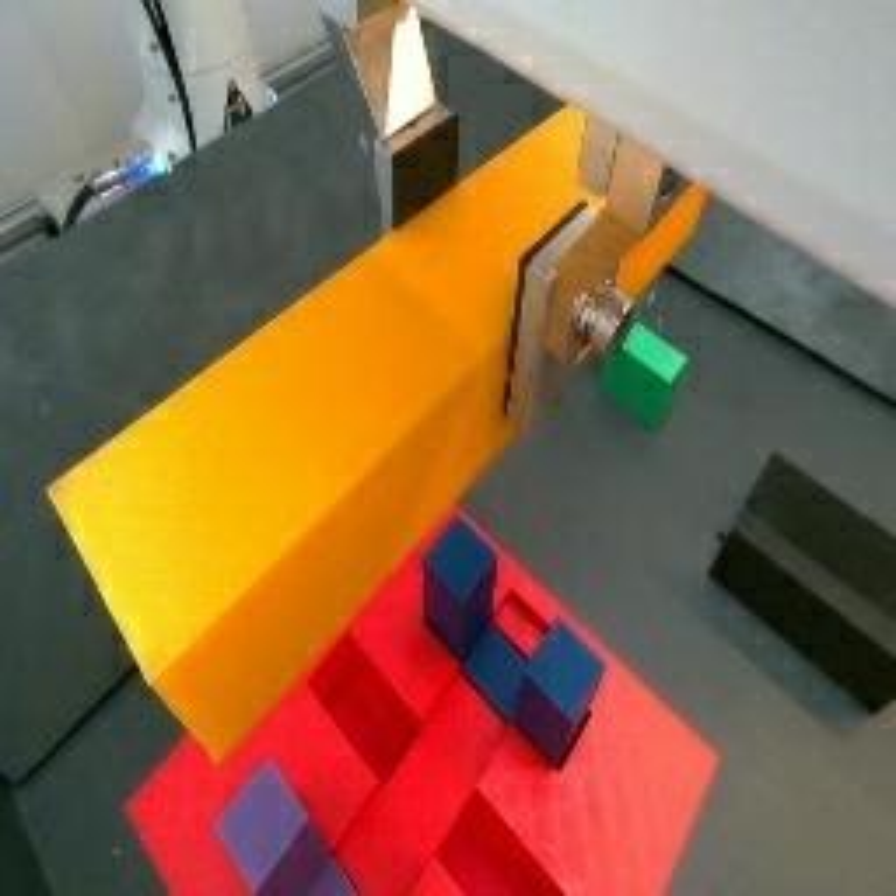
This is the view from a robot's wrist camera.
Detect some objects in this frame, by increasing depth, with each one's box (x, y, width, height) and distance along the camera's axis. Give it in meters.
purple block: [217, 760, 112, 136]; 0.232 m
blue block: [514, 620, 92, 146]; 0.267 m
blue block: [424, 518, 73, 140]; 0.296 m
red square board: [130, 539, 588, 357]; 0.307 m
blue block: [462, 623, 66, 101]; 0.336 m
black block: [710, 455, 186, 255]; 0.406 m
green block: [602, 322, 88, 105]; 0.467 m

